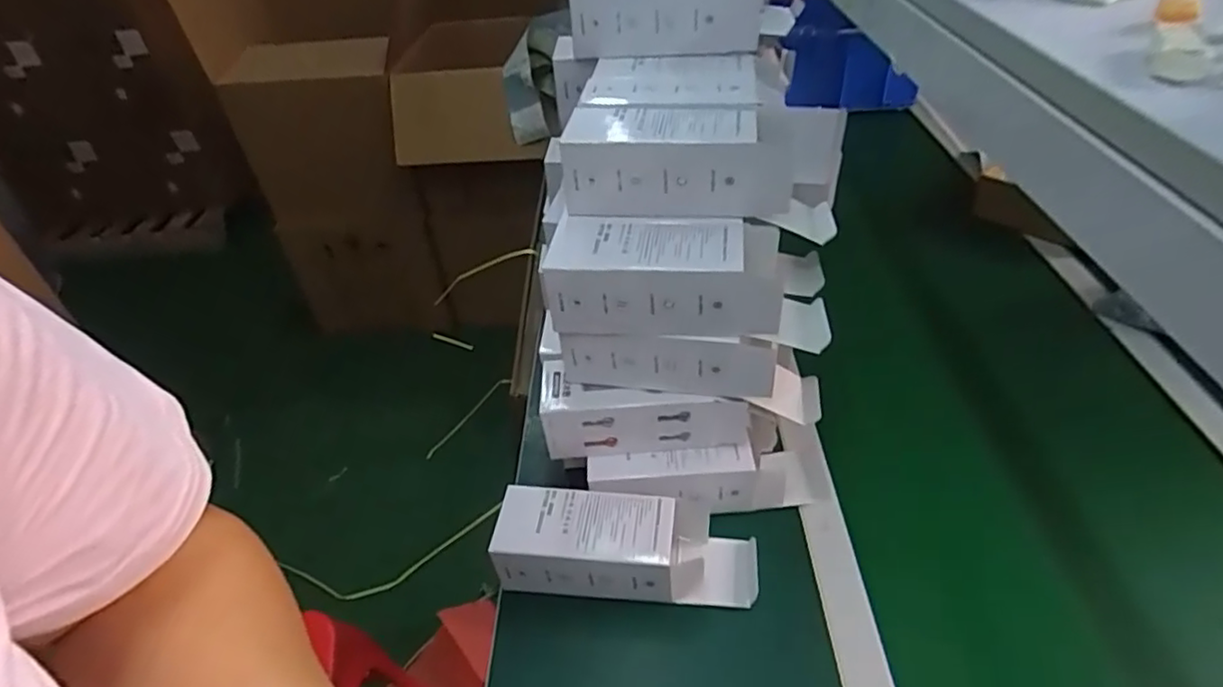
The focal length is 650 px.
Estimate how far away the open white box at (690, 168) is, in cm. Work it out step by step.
Edge pixels: (561, 161), (793, 161)
Real span: about 20.6 cm
Span in pixels = 793 - 561 = 232 px
Distance = focal length * real span / span in pixels = 650 * 20.6 / 232 = 57.7 cm
